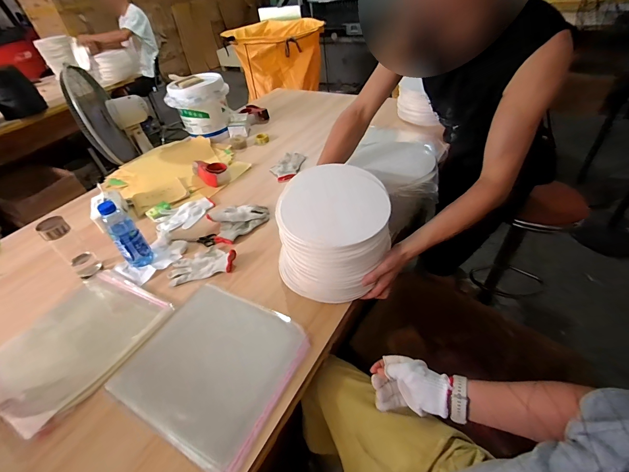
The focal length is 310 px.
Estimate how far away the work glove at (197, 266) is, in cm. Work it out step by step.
Edges: (168, 273), (236, 255)
True size ~ 19.3 cm
Size in the image = sqrt((236 - 168)**2 + (273 - 255)**2) = 70 px
Distance from the camera = focal length * true size / size in the image = 310 * 19.3 / 70 = 85.5 cm
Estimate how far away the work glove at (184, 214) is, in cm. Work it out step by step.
Edges: (157, 229), (214, 203)
True size ~ 21.0 cm
Size in the image = sqrt((214 - 157)**2 + (229 - 203)**2) = 63 px
Distance from the camera = focal length * true size / size in the image = 310 * 21.0 / 63 = 103.3 cm
